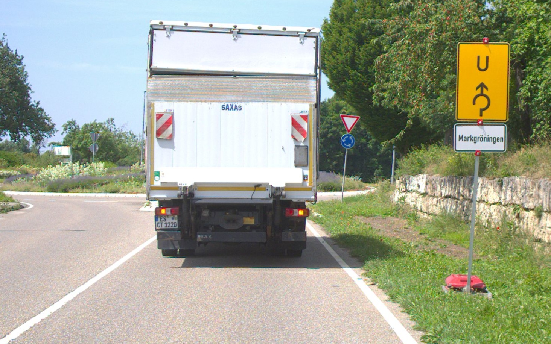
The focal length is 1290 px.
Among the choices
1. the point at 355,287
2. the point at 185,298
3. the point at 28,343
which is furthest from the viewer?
the point at 355,287

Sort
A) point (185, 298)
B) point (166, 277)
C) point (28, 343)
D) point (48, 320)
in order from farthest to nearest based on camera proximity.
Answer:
point (166, 277), point (185, 298), point (48, 320), point (28, 343)

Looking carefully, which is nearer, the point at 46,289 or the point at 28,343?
the point at 28,343

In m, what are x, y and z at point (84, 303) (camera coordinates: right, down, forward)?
(-2.15, 1.47, 14.50)

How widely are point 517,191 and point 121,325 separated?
13569 mm

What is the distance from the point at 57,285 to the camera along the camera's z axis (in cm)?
1663

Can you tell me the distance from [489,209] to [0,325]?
648 inches

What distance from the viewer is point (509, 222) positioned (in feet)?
78.5

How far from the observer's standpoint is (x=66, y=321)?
42.1 feet

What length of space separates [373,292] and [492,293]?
5.12ft

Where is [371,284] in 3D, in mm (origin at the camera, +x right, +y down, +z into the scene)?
(1275, 1479, 17068)

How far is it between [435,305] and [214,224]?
234 inches

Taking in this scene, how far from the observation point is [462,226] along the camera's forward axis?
29.3 metres

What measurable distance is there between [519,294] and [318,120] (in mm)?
4779

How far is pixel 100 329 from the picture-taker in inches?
481

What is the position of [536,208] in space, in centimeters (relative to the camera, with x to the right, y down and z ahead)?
(461, 65, 2279)

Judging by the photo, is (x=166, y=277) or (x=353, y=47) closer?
(x=166, y=277)

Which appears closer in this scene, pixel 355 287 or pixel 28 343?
pixel 28 343

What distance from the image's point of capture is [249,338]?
38.3ft

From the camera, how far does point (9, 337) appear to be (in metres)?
11.6

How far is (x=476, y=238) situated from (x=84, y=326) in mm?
15110

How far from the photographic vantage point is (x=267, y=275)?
1825 centimetres

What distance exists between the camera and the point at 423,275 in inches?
677
